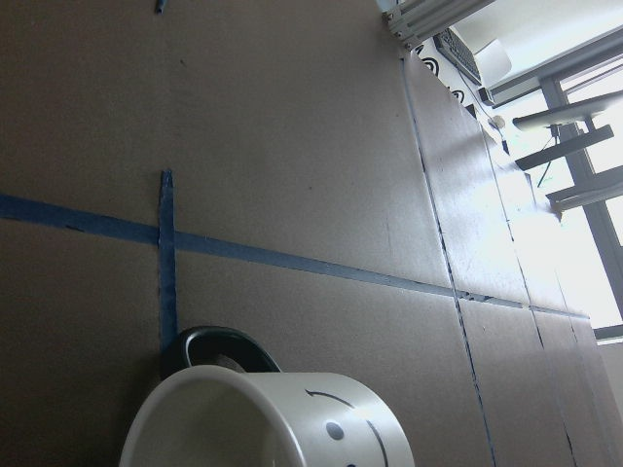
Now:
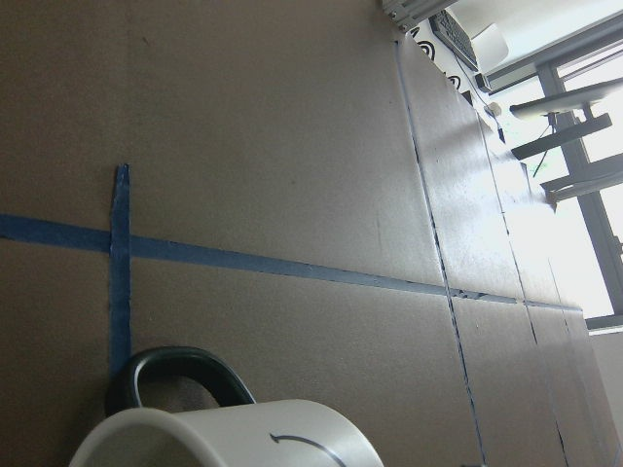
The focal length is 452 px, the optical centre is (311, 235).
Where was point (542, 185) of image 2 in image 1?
[547, 195]
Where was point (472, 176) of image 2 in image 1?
[476, 185]
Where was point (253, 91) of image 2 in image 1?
[274, 106]
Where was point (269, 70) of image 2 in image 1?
[287, 87]
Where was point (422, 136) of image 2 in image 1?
[428, 147]
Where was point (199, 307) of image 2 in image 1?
[232, 296]
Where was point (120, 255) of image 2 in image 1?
[166, 247]
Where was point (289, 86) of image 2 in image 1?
[305, 101]
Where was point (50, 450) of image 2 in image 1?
[115, 409]
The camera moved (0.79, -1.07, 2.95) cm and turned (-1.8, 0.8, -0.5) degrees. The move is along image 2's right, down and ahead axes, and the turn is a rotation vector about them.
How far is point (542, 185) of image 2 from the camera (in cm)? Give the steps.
Same point in image 1: (547, 195)
Lens distortion: small
Without the rotation = (547, 195) rotated by (1.8, -0.8, 0.5) degrees = (540, 183)
Disparity in x = 540 − 542 = -2 px, too small to triangulate
Depth by eye ≈ 143.0 cm
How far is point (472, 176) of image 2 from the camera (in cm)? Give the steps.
Same point in image 1: (476, 185)
Lens distortion: small
Without the rotation = (476, 185) rotated by (1.8, -0.8, 0.5) degrees = (470, 172)
Disparity in y = 172 − 176 = -4 px, too small to triangulate
Depth by eye ≈ 75.1 cm
